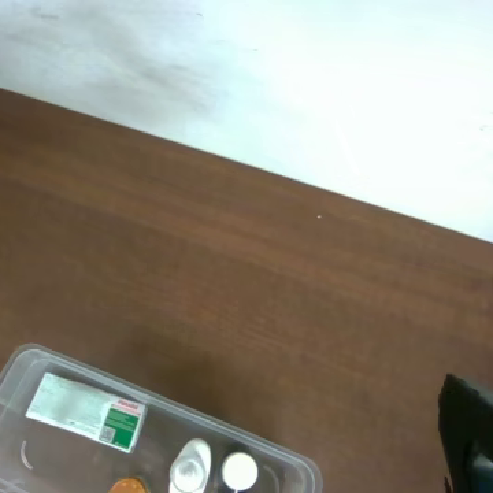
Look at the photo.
[request] Would a 0.1 metres advance of the TCP along its approach vector fall short of the white bottle located at <189, 470>? Write 1 for yes and 0 for no.
[reply] 1
[request] Give the fingertip-relative position of the white cap located at <238, 466>, gripper frame. Report lengths in m. Use signs: + is right and up and forward.
[reply] [+0.041, -0.263, +0.199]
[request] Please tell me how far I should go up or down in the end effector's frame to center on the white bottle located at <189, 470>. Report lengths in m. Positive means up.
[reply] -0.265
[request] Determine the left-right offset of the white bottle located at <189, 470> from the fingertips. Report lengths in m. Count right as positive.
[reply] -0.002
